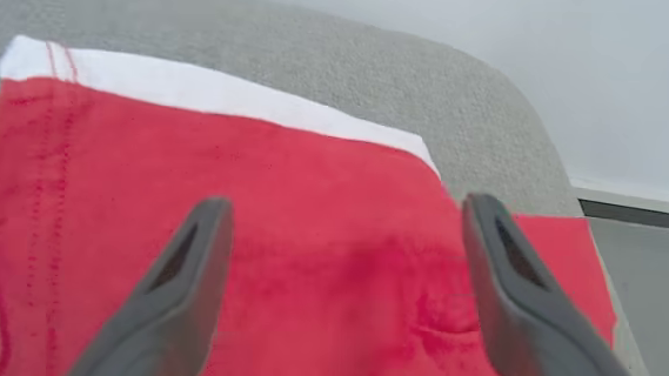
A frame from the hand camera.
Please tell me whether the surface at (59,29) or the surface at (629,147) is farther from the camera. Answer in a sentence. Between the surface at (59,29) and the surface at (629,147), the one lying at greater depth is the surface at (629,147).
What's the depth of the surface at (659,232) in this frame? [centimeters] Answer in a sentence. In this image, the depth of the surface at (659,232) is roughly 92.6cm.
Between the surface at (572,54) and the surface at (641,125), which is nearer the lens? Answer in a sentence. Of the surface at (641,125) and the surface at (572,54), the camera is closer to the surface at (572,54).
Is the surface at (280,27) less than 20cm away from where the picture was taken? nope
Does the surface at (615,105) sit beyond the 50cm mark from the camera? yep
